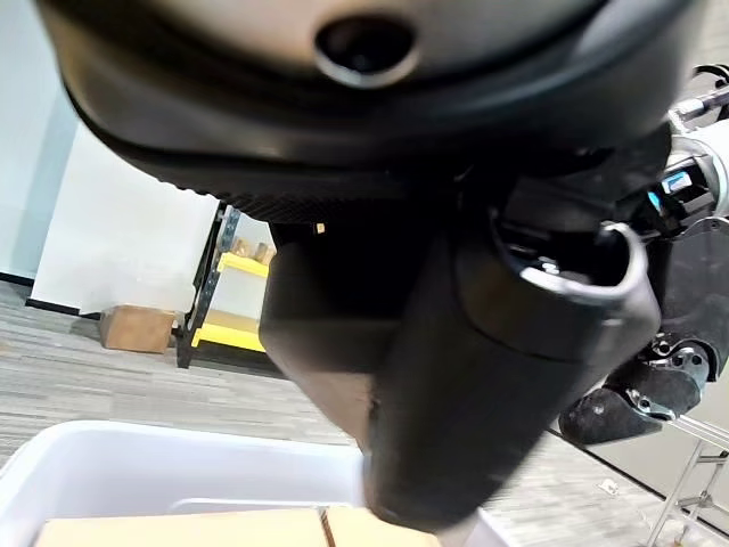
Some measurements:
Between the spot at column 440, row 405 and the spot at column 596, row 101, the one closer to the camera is the spot at column 596, row 101.
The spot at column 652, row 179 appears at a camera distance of 65 millimetres.
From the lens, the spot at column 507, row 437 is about 77 millimetres away.
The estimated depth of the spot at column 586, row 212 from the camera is 65 millimetres.
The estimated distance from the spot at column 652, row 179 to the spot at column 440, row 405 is 60 millimetres.
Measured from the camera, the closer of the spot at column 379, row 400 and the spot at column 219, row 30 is the spot at column 219, row 30.
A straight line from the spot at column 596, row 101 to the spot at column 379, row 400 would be 74 millimetres long.
